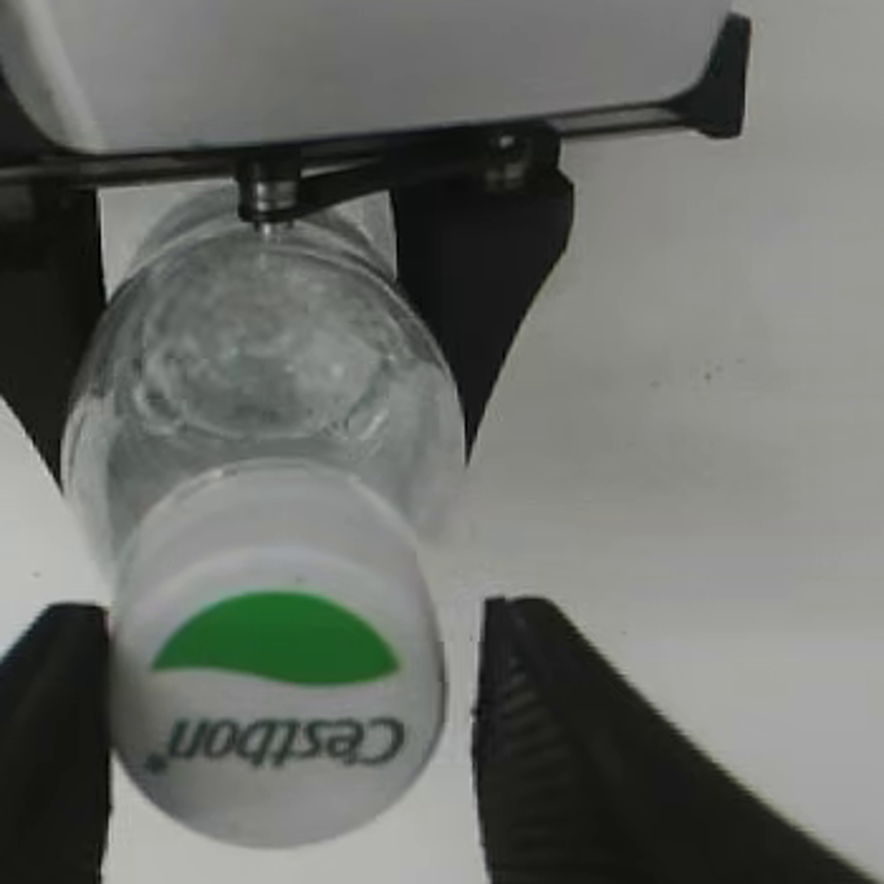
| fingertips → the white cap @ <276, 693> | 1.1 centimeters |
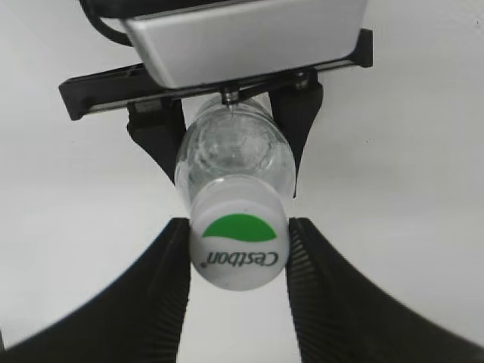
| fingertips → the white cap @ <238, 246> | 1.1 centimeters |
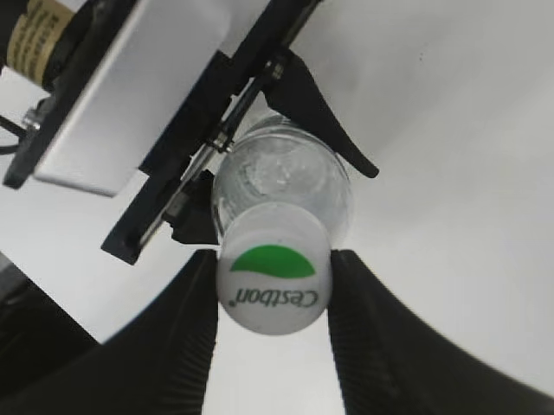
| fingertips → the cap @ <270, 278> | 1.3 centimeters |
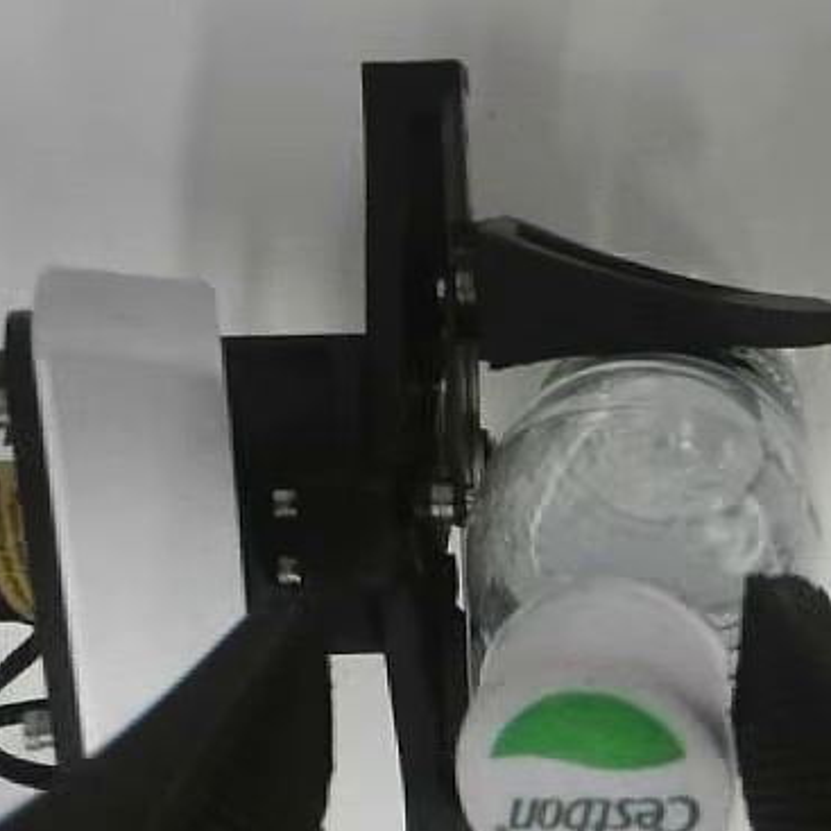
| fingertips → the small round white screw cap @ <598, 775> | 1.5 centimeters |
